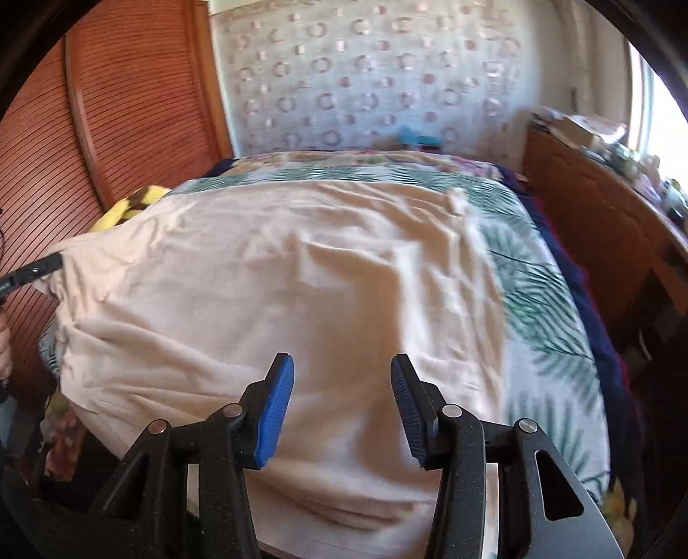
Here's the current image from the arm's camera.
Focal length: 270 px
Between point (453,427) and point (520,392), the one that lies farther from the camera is point (520,392).
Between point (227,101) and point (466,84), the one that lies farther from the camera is point (227,101).
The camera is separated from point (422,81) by 1.44m.
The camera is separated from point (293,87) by 1.63m.
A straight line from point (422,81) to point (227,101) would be 1.64m long.
